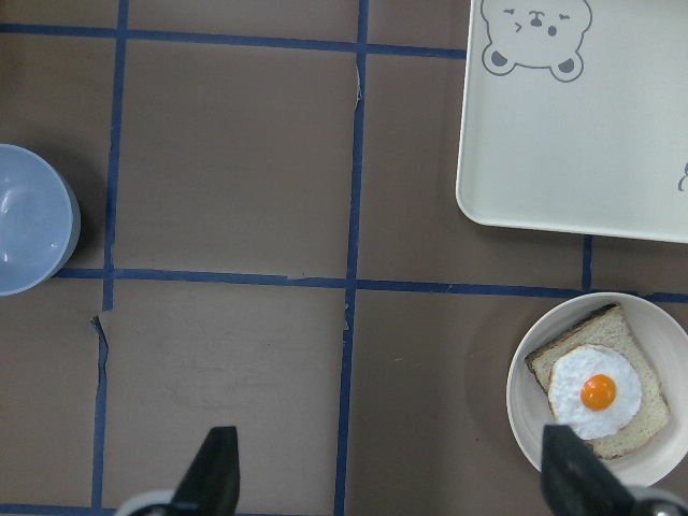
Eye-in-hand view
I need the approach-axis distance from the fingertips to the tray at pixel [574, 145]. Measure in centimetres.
36.6 centimetres.

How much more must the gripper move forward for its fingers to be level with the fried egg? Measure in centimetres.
30.5 centimetres.

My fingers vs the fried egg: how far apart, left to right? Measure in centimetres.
Right 22.2 centimetres.

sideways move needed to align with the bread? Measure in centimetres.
Right 23.8 centimetres.

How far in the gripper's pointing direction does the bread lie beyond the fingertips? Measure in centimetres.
32.6 centimetres.

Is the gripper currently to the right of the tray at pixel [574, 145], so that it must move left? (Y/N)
N.

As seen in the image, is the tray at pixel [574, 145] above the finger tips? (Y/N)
Y.

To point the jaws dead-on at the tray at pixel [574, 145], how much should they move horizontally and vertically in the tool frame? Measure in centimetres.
Right 21.6 centimetres; up 13.4 centimetres.

